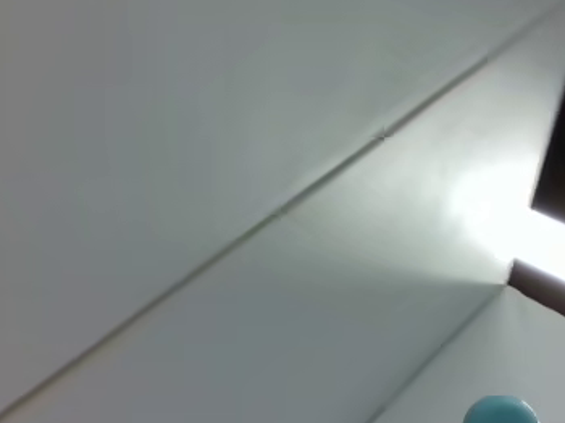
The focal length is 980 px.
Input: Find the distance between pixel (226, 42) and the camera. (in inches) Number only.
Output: 20.6
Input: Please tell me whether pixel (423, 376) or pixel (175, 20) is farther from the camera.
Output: pixel (423, 376)
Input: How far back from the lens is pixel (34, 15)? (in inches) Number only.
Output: 16.2
